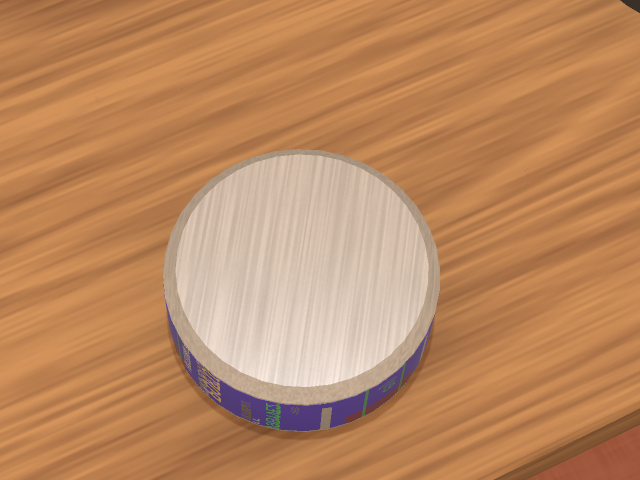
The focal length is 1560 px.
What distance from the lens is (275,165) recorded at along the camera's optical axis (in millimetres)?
489

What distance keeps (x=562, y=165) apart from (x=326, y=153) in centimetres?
8.9

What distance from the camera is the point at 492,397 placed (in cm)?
49.7

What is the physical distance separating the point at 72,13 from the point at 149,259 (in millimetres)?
99

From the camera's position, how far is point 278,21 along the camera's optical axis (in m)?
0.552

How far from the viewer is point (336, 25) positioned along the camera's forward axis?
0.552 m

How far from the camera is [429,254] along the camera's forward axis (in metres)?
0.479

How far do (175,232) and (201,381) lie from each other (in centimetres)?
4.7

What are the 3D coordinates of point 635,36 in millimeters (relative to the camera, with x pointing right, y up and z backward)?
(112, 72, -554)

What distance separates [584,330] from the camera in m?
0.507

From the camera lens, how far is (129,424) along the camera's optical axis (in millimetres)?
490

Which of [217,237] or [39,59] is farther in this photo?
[39,59]

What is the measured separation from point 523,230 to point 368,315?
3.10 inches

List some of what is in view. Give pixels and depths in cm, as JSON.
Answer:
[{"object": "can", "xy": [301, 289], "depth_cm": 47.2}]

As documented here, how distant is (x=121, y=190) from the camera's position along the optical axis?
0.523 meters

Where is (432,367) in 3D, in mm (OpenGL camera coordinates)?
(36, -41, -500)

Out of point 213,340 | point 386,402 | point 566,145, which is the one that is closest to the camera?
point 213,340

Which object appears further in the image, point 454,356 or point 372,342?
point 454,356
